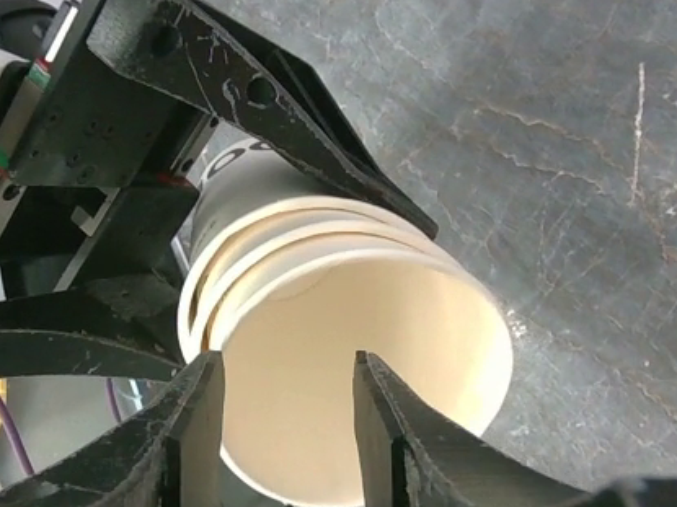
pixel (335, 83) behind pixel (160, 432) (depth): 34.9 cm
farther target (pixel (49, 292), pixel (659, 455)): pixel (659, 455)
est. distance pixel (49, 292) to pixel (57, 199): 3.0 cm
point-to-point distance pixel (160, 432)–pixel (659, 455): 28.0 cm
